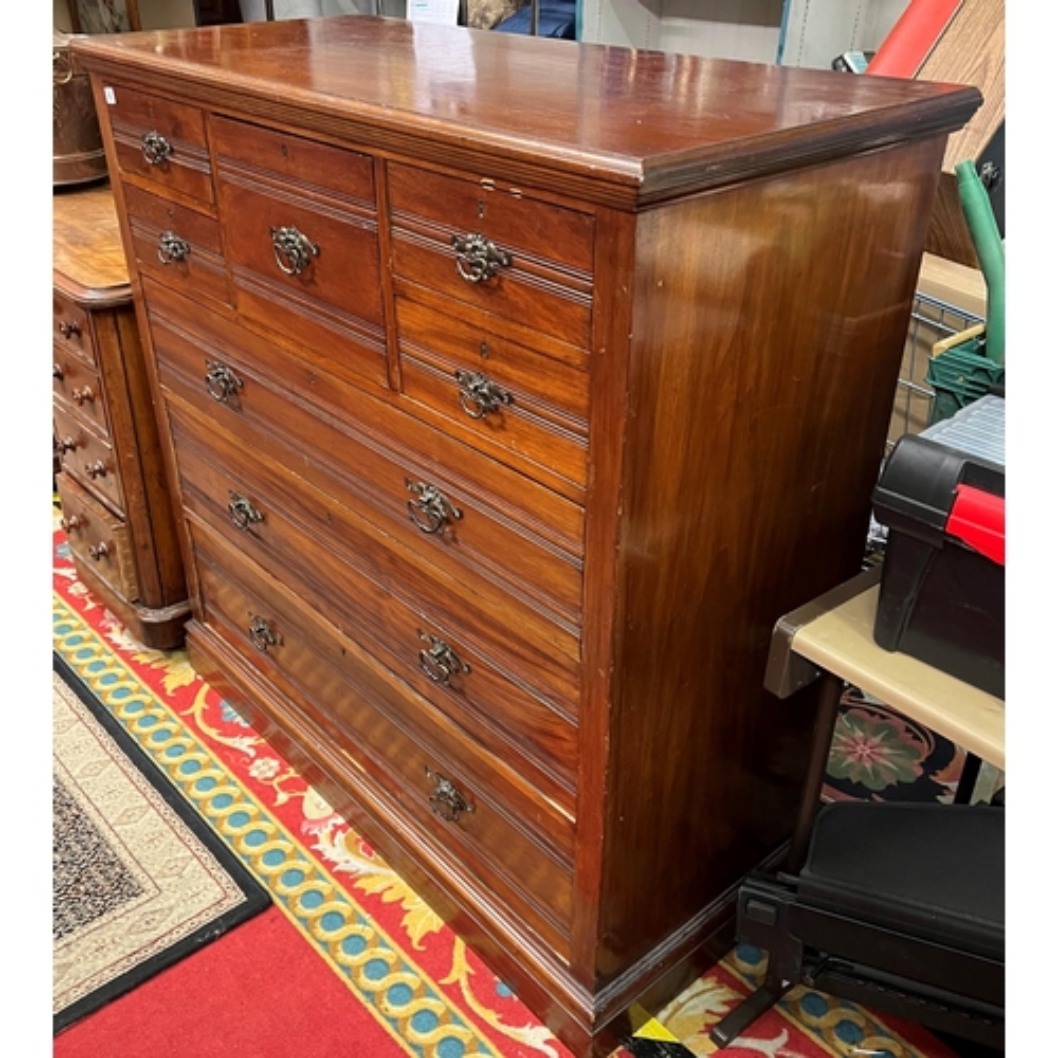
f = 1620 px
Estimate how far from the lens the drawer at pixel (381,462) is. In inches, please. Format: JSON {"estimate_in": 87}
